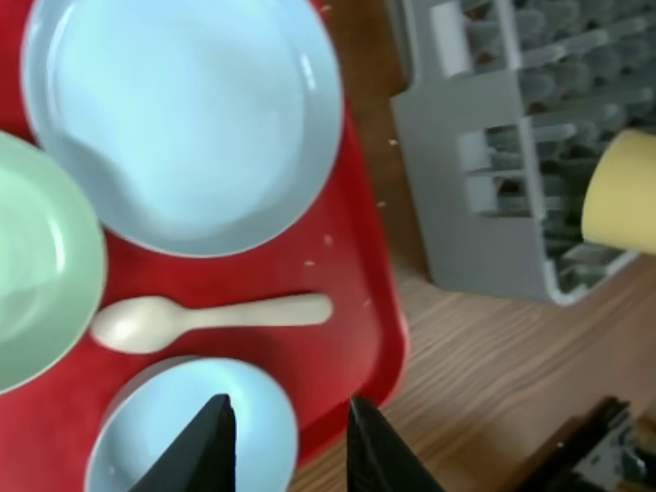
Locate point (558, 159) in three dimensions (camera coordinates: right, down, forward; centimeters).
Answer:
(21.1, -8.0, 46.3)

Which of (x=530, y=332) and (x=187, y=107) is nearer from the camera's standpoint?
(x=187, y=107)

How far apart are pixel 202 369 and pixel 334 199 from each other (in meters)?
0.15

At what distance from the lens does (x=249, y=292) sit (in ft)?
1.04

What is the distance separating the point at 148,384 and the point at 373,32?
0.922ft

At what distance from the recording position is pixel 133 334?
0.893 feet

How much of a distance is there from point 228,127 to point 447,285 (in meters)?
0.21

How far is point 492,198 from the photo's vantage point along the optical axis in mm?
336

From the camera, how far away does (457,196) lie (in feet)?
1.17

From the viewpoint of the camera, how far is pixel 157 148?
276 mm

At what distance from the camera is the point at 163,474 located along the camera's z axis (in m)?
0.06

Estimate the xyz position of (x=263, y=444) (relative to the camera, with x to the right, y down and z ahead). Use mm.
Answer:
(-40, 120, 295)

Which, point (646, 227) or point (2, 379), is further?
point (646, 227)

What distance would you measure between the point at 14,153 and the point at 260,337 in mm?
182

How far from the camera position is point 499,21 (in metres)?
0.29

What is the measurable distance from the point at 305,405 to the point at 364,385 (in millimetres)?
52

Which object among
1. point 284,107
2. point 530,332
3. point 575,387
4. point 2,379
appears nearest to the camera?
point 2,379

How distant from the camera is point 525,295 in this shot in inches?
13.58

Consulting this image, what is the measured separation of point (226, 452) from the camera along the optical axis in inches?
3.21

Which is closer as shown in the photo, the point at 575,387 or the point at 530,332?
the point at 530,332

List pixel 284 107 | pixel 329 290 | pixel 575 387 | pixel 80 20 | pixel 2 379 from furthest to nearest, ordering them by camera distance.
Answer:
pixel 575 387 → pixel 329 290 → pixel 284 107 → pixel 80 20 → pixel 2 379

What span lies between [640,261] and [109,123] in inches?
23.00

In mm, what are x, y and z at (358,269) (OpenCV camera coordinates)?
(22, 17, 365)
